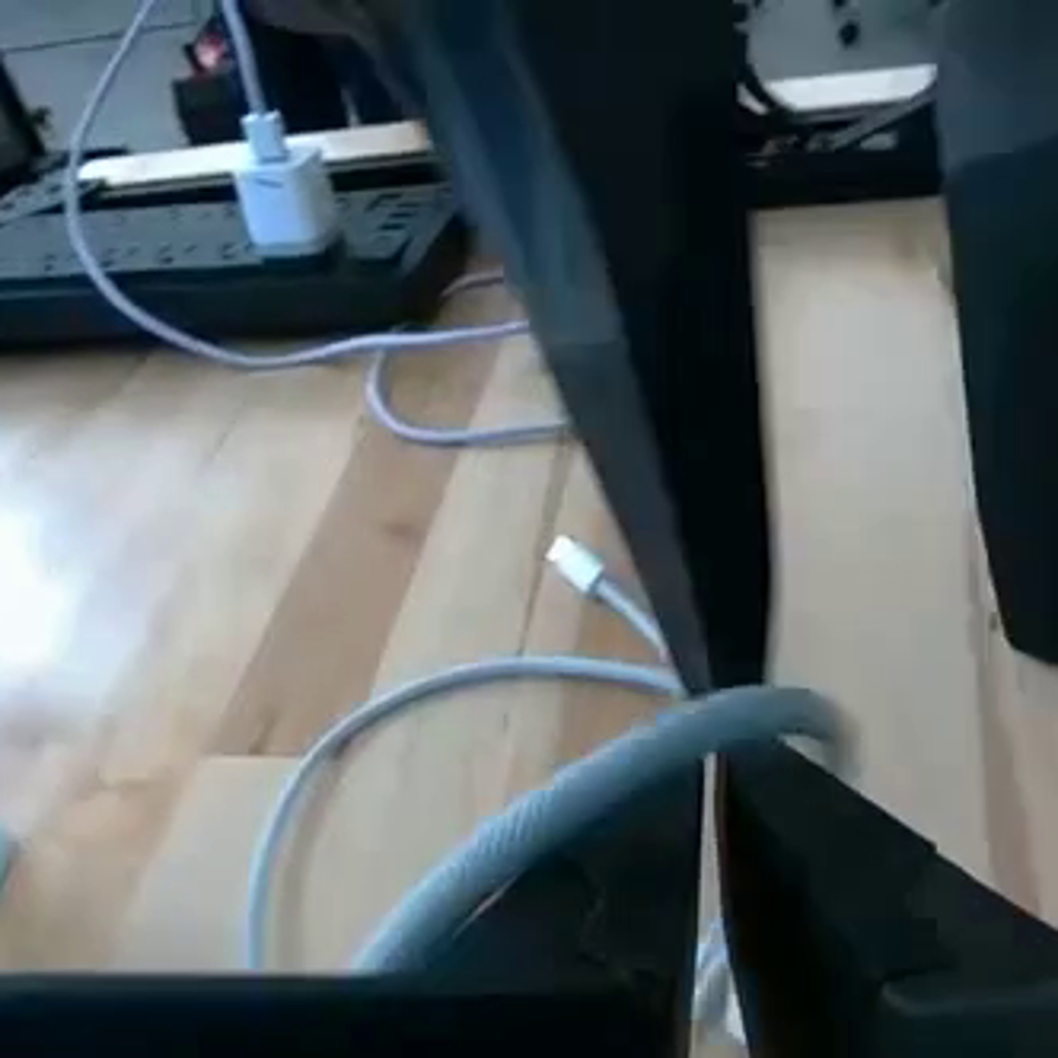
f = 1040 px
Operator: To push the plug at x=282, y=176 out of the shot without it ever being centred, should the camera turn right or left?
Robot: right
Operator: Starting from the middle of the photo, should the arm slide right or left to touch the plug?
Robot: left
